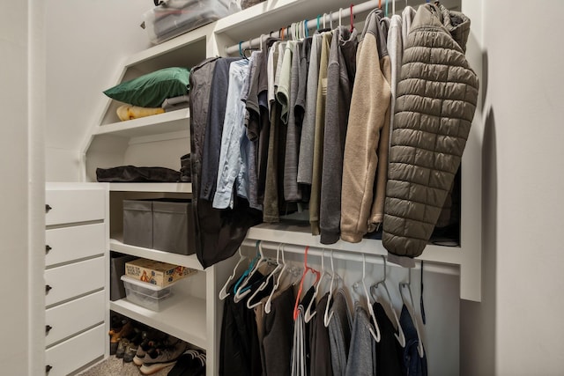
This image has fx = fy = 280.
distance from the white plastic hanger at column 411, row 310 to the metal hanging rod at column 349, row 255 is roughly 0.275 m
The depth of the metal hanging rod at column 349, row 255 is 0.844 m.
In the comparison between the folded towel at column 136, row 112 and the spot at column 202, row 124, the closer to the camera is the spot at column 202, row 124.
The estimated depth of the spot at column 218, row 84 from the camera is 0.872 m.
The direct distance between the red hanger at column 301, row 282 and the folded towel at column 136, row 112 works out to 1.021 m.
The camera sees the white plastic hanger at column 411, row 310 at a depth of 0.874 m.
The red hanger at column 301, row 282 appears at a camera distance of 0.864 m.
Relative to the camera, the spot at column 413, row 206 sits at a depth of 0.550 m.
